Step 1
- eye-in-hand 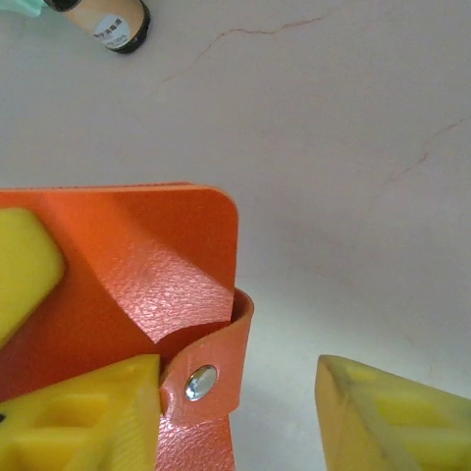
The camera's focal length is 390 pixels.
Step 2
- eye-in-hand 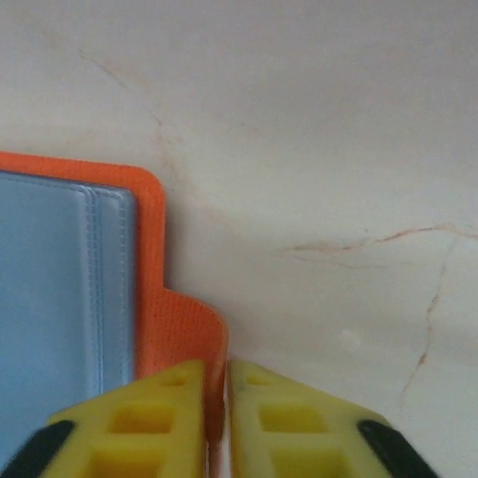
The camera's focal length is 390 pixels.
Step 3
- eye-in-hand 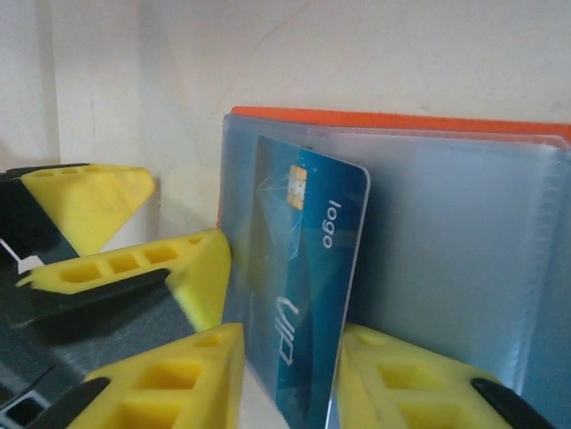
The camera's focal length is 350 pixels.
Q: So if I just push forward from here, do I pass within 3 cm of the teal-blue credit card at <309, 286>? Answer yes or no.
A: Yes.
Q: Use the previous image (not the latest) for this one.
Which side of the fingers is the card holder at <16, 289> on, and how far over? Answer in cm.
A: Around 5.6 cm left.
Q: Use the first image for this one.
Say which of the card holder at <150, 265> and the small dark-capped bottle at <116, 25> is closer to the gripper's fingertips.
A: Pretty sure it's the card holder.
